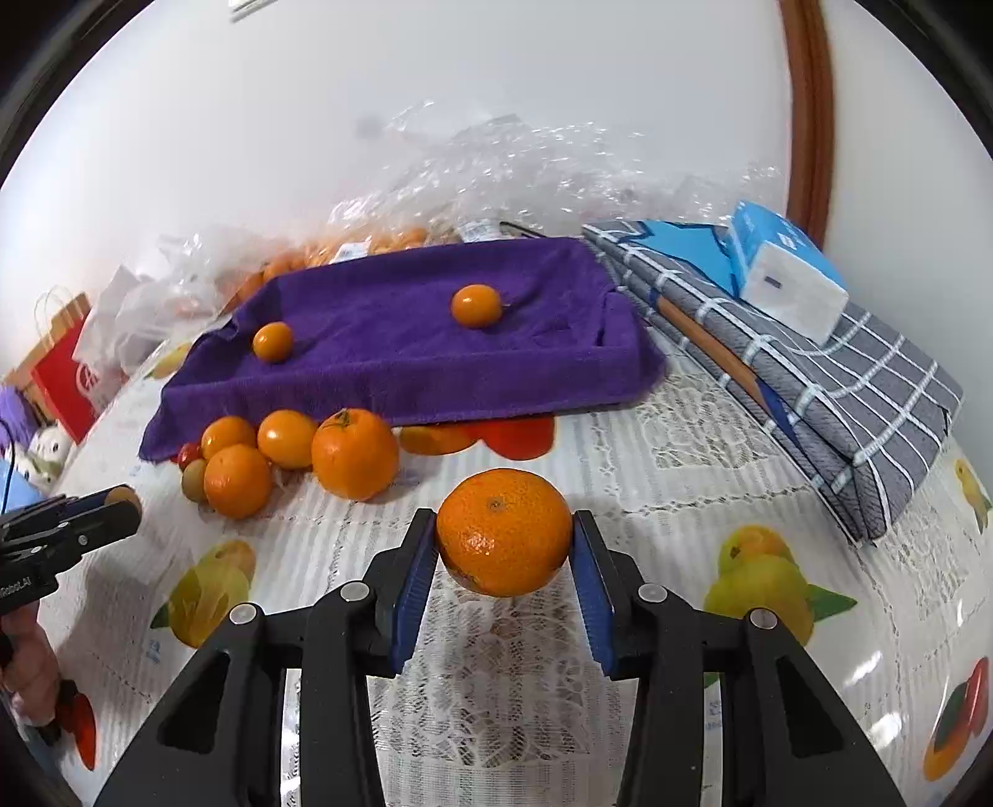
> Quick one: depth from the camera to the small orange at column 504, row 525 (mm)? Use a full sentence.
The small orange at column 504, row 525 has a depth from the camera of 100 mm.
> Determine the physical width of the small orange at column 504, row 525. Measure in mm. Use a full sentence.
The width across the small orange at column 504, row 525 works out to 39 mm.
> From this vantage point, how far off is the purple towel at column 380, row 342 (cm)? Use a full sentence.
From where the picture was taken, the purple towel at column 380, row 342 is about 26.6 cm away.
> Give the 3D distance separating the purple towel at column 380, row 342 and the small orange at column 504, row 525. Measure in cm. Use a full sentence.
From the purple towel at column 380, row 342 to the small orange at column 504, row 525 it is 20.8 cm.
